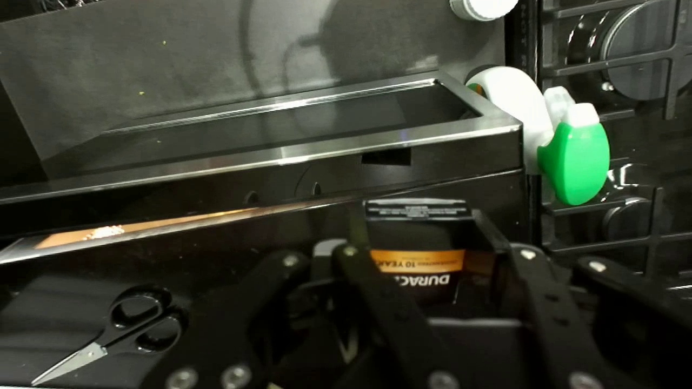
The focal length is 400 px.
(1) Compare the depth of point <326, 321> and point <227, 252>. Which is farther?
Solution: Point <227, 252> sits farther back.
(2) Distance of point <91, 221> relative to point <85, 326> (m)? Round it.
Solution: About 0.10 m, straight-line.
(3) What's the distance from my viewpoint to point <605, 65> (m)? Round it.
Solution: I'd estimate 0.44 m.
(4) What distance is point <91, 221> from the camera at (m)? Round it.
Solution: Around 0.29 m.
